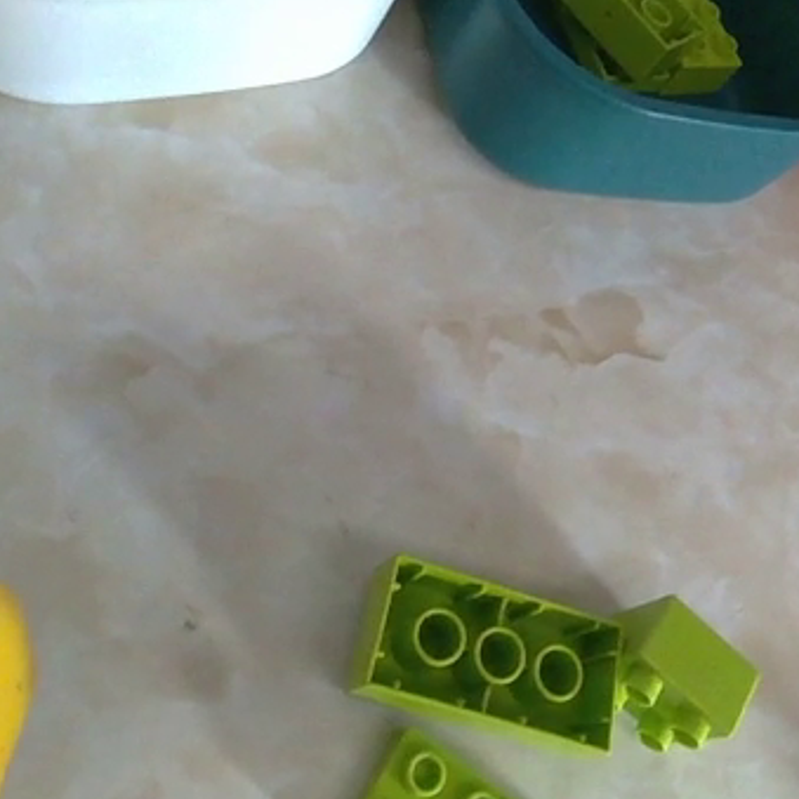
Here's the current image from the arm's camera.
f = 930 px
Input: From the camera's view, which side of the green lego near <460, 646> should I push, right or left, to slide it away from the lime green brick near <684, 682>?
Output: Right.
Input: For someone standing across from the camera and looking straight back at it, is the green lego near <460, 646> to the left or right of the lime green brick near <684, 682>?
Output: Right.
